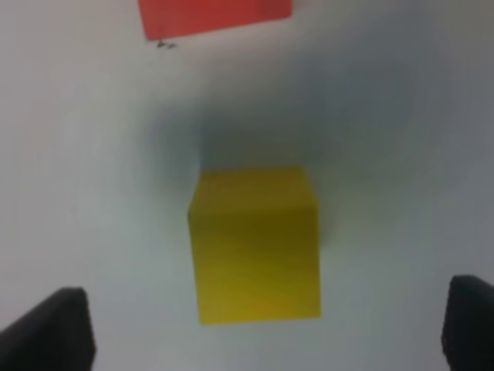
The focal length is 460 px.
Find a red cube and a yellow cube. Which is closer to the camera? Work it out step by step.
Red cube: pixel (212, 15), depth ≈ 13.0 cm
Yellow cube: pixel (256, 244), depth ≈ 15.1 cm
Compare the depths: 13.0 < 15.1
Answer: red cube
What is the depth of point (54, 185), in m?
0.190
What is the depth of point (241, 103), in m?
0.173
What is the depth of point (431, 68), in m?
0.168
